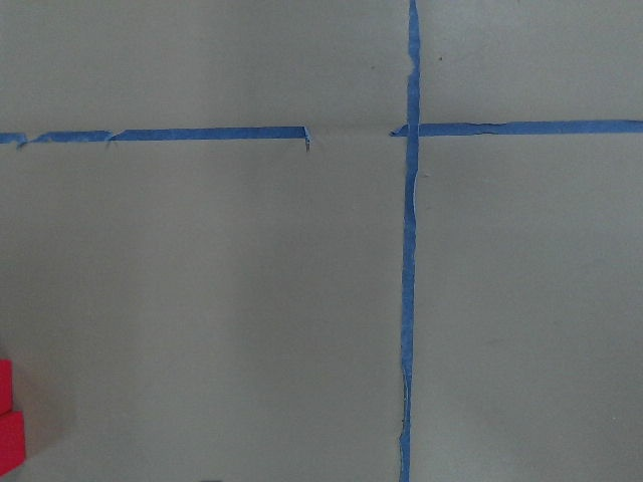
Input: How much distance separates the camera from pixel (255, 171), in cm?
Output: approximately 40.3 centimeters
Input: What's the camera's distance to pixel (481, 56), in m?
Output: approximately 0.373 meters
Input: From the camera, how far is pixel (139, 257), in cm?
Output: approximately 42.1 centimeters
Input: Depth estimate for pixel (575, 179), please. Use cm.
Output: approximately 36.3 centimeters
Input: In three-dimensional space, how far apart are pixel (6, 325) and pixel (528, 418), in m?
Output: approximately 0.477 meters
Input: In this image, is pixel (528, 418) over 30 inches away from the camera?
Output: no
